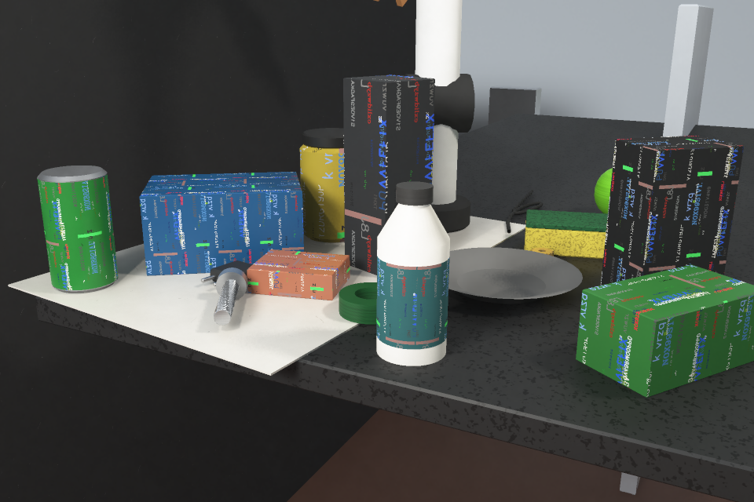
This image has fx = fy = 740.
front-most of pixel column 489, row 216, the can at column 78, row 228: The can at column 78, row 228
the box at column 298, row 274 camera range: 75 cm
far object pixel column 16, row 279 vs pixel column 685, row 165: Pixel column 16, row 279
